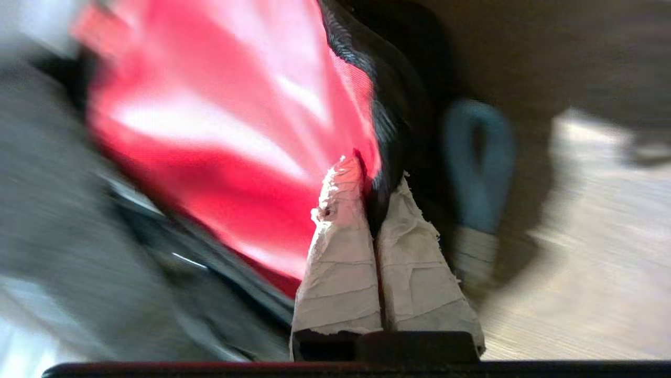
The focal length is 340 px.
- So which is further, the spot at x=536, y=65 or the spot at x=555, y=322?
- the spot at x=555, y=322
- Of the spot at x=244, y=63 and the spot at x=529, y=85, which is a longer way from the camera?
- the spot at x=244, y=63
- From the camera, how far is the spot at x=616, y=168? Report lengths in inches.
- 7.0 in
